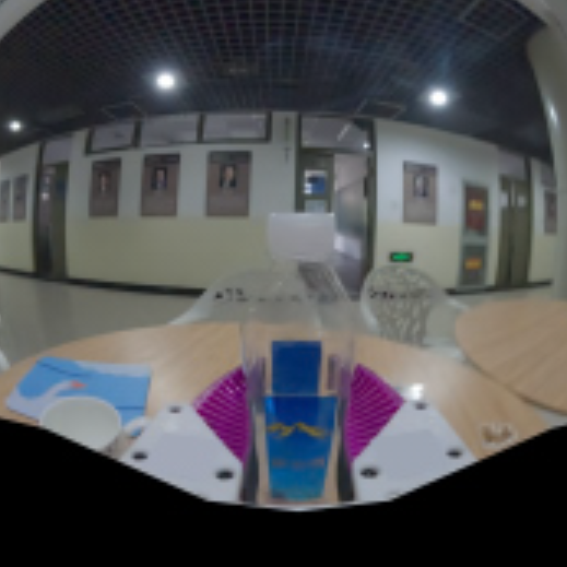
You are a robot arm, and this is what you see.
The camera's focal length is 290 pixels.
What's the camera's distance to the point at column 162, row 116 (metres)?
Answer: Approximately 3.58 meters
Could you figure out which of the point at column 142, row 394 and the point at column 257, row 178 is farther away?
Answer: The point at column 257, row 178
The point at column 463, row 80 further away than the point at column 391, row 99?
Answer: No
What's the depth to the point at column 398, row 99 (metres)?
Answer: Approximately 2.78 meters
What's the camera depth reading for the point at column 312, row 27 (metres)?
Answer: Approximately 1.65 meters
